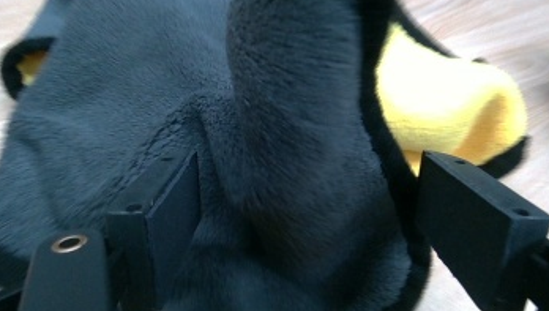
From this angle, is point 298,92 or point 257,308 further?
point 257,308

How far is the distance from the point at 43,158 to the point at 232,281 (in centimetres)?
8.0

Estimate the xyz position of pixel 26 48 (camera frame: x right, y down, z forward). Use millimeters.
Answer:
(-115, -50, 157)

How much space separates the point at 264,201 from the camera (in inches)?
3.65

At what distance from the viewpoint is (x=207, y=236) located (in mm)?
103

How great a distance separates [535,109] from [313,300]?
21.4 centimetres

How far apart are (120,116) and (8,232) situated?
51mm

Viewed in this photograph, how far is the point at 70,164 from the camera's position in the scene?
0.12 metres

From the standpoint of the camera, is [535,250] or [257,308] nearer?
[535,250]

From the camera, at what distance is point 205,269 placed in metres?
0.10

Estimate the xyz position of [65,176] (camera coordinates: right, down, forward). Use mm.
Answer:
(-70, 7, 114)

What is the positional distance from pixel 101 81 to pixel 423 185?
12.5 centimetres

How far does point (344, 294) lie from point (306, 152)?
4.6cm

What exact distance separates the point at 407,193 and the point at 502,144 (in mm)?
72

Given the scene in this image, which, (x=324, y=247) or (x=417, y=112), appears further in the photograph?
(x=417, y=112)

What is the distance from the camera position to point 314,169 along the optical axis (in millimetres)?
86

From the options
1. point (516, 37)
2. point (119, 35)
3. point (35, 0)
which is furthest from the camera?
point (516, 37)

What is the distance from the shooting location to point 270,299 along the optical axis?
0.11 meters

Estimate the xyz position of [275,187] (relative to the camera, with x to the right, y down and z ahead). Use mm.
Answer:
(0, 8, 90)

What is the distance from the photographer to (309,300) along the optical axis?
10.1 centimetres

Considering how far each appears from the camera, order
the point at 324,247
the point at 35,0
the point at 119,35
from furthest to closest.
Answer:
the point at 35,0, the point at 119,35, the point at 324,247

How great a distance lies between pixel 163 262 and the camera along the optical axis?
0.225 ft

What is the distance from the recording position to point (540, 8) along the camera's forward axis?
0.32 meters
